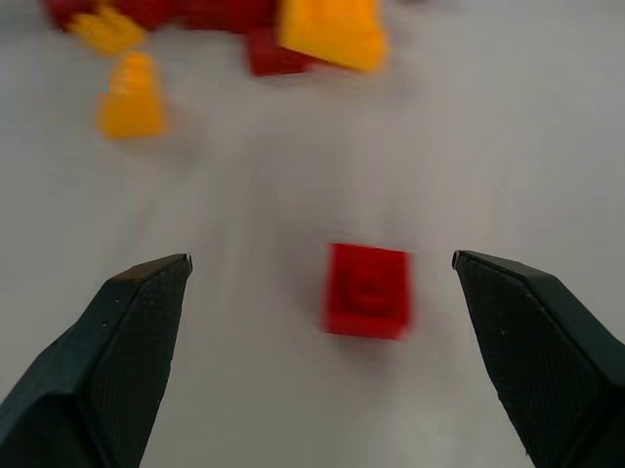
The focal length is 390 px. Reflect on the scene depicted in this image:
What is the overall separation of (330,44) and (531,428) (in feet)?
0.74

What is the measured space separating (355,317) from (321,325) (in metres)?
0.02

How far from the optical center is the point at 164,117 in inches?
8.71

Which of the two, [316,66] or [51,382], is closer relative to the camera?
[51,382]

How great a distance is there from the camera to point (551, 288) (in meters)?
0.07

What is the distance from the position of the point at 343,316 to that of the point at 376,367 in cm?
2.3

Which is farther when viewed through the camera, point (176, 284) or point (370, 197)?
point (370, 197)

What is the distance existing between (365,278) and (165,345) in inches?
3.37

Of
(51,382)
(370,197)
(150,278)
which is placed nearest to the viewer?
(51,382)

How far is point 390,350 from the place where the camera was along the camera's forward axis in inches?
5.82

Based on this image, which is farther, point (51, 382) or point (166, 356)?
point (166, 356)

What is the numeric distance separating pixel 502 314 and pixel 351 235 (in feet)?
0.34

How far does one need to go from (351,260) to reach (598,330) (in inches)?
3.79

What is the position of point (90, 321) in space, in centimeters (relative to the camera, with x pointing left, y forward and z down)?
(3.6, 6.4, 1.5)

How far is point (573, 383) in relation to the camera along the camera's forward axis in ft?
0.20

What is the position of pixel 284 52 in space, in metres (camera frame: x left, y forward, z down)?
(0.014, 0.234, -0.111)

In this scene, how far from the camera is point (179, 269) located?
0.10 metres

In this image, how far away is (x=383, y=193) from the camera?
196 mm

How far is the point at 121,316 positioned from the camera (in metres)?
0.07

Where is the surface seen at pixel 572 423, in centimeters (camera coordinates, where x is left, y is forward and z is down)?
(-4.2, 6.1, 3.0)

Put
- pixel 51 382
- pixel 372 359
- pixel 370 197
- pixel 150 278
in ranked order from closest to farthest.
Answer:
pixel 51 382
pixel 150 278
pixel 372 359
pixel 370 197

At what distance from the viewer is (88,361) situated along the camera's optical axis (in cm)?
5.7

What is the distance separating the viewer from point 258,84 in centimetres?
24.0
